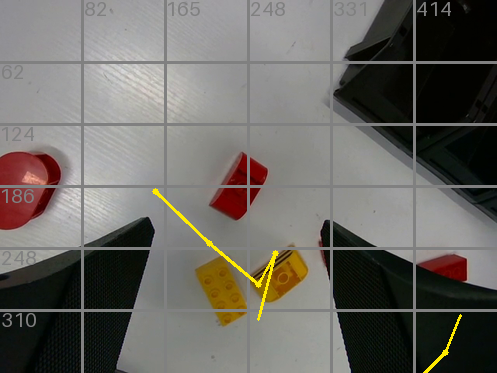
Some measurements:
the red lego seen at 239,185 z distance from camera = 29.4 centimeters.
